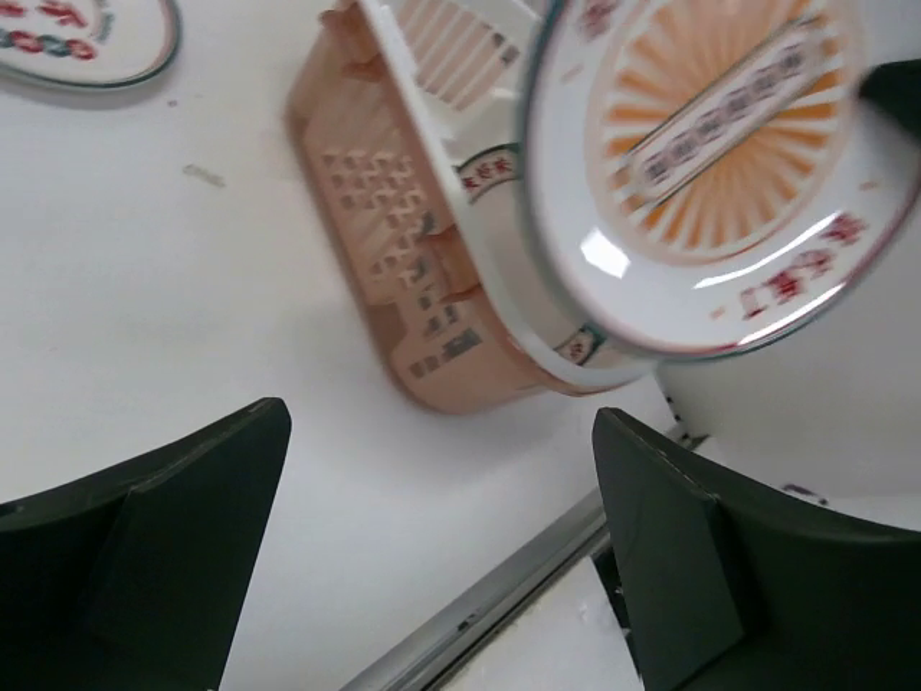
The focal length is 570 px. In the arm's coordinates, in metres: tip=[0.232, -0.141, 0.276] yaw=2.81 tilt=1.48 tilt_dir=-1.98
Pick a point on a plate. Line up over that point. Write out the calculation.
Plate: pixel (72, 43)
Spot straight below the gripper: (151, 565)
Gap right in the picture ≈ -0.153 m
Gap up in the picture ≈ 0.332 m
Picture right, in the arm's axes = (cos(yaw), sin(yaw)) = (cos(2.81), sin(2.81)) = (-0.946, 0.326)
Picture up, in the arm's axes = (-sin(yaw), cos(yaw)) = (-0.326, -0.946)
Move = gap right × picture right + gap up × picture up = -0.153 × (-0.946, 0.326) + 0.332 × (-0.326, -0.946) = (0.037, -0.364) m
Goal = tip + move = (0.232, -0.141) + (0.037, -0.364) = (0.269, -0.505) m
Length of the move = √(0.037² + (-0.364)²) = 0.366 m
Lined up already (within 0.02 m)? 0.366 ≥ 0.02, so no
